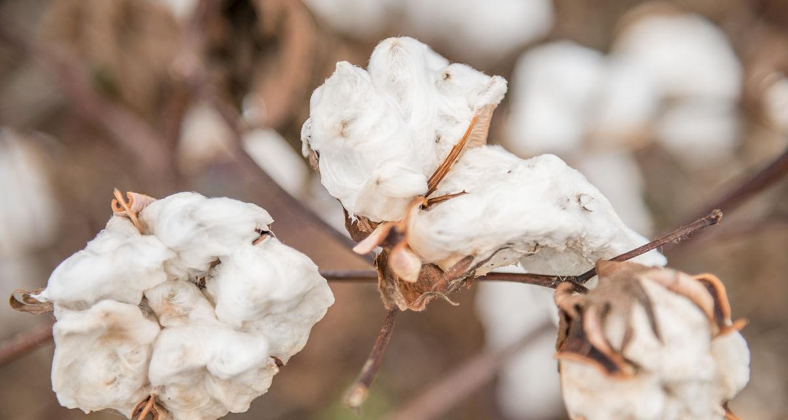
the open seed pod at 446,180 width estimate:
5.7 cm
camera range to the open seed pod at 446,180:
23.3 cm
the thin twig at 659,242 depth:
22.5 cm
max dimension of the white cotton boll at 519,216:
5.9 cm
